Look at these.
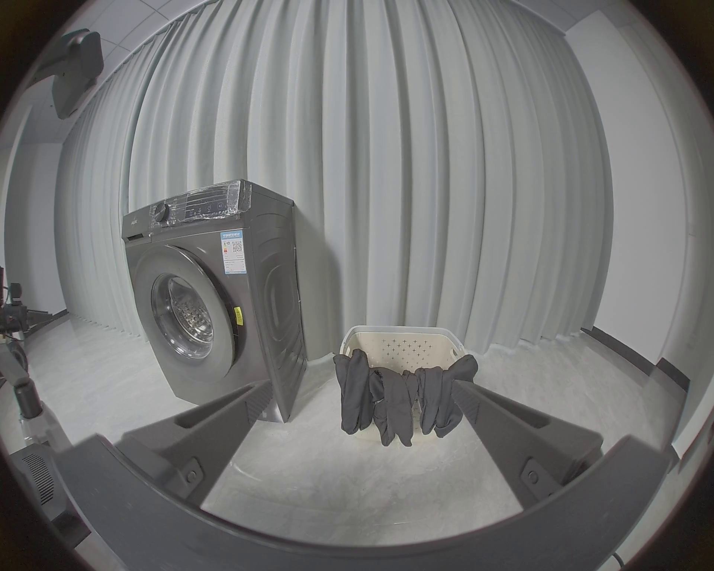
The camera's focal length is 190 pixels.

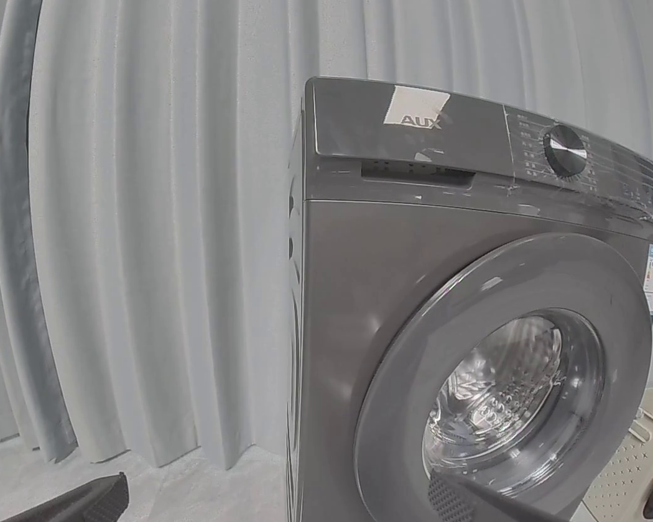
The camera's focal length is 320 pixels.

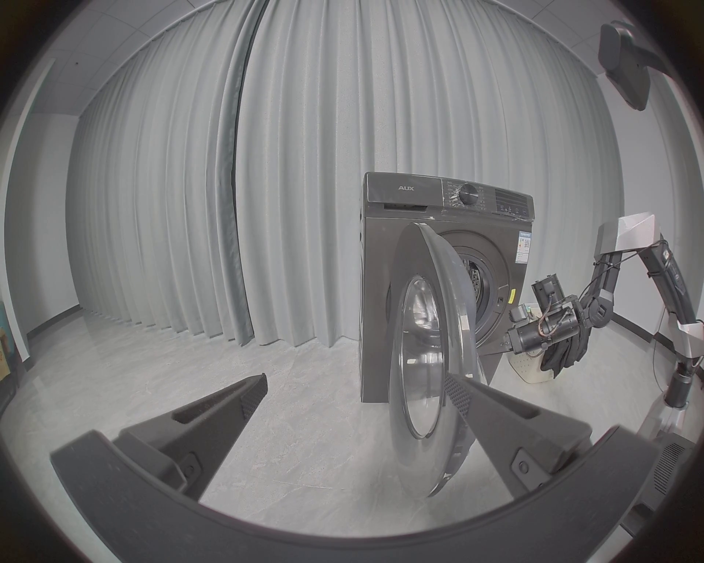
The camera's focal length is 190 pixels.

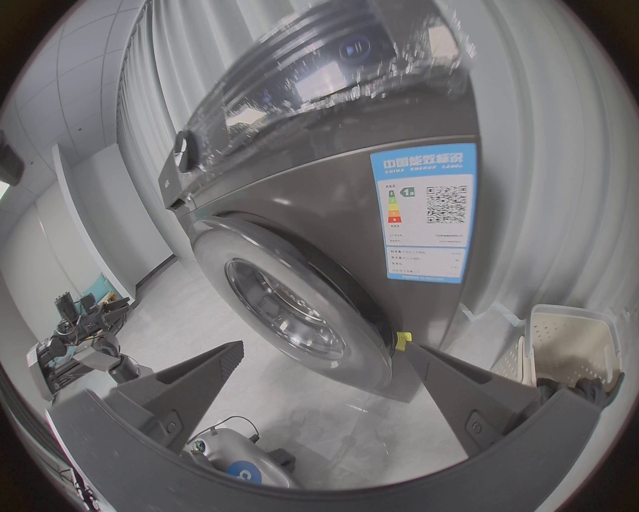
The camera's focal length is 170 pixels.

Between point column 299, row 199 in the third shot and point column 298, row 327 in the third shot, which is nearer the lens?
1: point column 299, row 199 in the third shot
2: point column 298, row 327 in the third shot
1
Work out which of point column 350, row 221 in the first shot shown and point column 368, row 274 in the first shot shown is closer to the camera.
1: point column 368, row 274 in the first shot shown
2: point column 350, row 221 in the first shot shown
2
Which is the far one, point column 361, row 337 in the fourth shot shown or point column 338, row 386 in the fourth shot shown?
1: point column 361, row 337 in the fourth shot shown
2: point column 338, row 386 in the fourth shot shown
2
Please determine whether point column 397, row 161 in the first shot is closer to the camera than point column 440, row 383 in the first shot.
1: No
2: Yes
1
